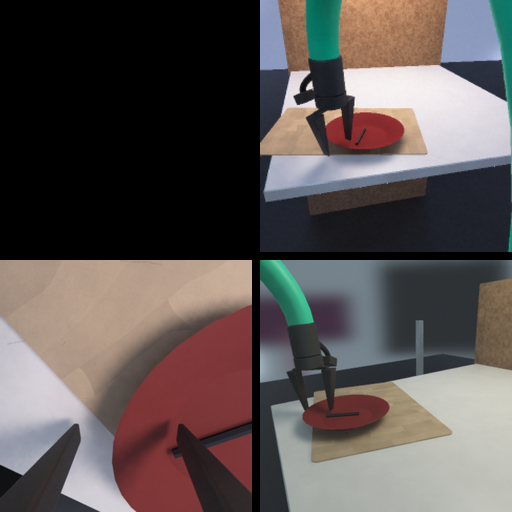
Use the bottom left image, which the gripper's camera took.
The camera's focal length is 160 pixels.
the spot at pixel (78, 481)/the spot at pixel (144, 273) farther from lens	spot at pixel (78, 481)
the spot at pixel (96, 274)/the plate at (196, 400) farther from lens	plate at (196, 400)
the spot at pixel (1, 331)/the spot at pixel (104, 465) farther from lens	spot at pixel (104, 465)
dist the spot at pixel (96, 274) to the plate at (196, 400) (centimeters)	10
